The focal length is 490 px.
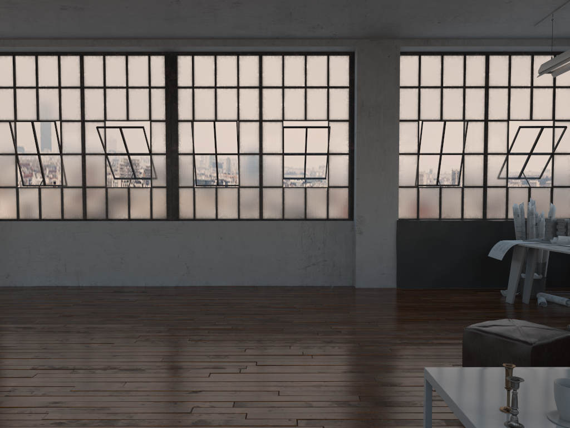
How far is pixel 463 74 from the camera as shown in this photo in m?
6.71

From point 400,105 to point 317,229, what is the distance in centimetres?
204

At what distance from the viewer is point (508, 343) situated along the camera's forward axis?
2.66 metres

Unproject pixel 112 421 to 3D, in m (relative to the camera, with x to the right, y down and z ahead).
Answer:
(-0.89, 0.99, 2.54)

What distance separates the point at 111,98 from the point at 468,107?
192 inches

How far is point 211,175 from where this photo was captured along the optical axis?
687cm

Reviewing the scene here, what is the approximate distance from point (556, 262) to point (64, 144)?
6816mm

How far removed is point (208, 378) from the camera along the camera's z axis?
3.16 metres

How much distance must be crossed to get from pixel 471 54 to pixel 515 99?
0.87 metres

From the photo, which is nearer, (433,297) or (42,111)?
(433,297)

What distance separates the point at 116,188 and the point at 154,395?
14.7 ft

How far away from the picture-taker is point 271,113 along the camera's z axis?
265 inches

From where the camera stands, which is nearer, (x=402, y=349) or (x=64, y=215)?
(x=402, y=349)

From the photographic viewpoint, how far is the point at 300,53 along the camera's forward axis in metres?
6.66

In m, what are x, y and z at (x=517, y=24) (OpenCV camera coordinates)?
(2.78, -2.43, 5.90)

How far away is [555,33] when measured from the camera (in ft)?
20.4

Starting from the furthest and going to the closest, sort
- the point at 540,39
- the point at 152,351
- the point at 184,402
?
the point at 540,39, the point at 152,351, the point at 184,402

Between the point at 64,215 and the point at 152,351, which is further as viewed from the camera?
the point at 64,215

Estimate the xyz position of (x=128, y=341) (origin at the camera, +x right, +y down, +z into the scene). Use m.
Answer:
(-1.26, 0.92, 3.99)

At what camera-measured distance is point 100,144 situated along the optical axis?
22.2 feet

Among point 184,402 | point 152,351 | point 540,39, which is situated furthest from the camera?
point 540,39

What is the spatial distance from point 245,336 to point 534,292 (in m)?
3.65

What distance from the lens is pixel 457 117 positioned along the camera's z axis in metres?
6.74
